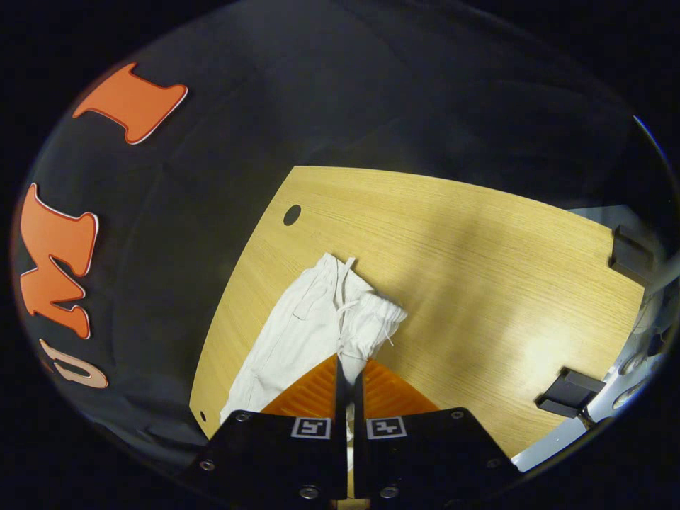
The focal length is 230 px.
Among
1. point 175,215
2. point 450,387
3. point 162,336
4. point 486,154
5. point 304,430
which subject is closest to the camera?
point 304,430

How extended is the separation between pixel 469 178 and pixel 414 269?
0.60 meters

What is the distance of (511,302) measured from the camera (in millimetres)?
169

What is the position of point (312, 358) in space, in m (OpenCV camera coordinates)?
(-0.039, 0.164, 0.285)

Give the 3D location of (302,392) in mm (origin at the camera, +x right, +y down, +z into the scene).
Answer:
(-19, 74, 89)

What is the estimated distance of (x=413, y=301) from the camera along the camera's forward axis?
24.0 cm

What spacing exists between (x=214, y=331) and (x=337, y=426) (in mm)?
610

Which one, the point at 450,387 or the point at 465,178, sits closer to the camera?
the point at 450,387

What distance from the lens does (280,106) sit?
16.69 inches

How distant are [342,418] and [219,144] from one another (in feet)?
1.76

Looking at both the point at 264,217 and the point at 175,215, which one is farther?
the point at 264,217

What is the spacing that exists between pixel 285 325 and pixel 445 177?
66.2 centimetres

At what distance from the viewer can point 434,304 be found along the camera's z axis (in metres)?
0.22

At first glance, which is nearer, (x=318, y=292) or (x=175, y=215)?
(x=318, y=292)

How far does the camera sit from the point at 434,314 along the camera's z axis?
0.713ft

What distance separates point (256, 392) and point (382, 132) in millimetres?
761

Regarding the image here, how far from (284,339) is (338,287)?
0.468ft

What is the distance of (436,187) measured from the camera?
282mm

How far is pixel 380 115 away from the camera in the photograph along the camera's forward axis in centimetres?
49.9

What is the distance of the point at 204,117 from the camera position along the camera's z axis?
317mm

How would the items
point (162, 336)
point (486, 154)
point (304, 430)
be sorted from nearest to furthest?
point (304, 430), point (162, 336), point (486, 154)

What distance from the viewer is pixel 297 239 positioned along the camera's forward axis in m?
0.43

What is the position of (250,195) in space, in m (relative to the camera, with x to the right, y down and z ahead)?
(-0.225, -0.169, 0.519)
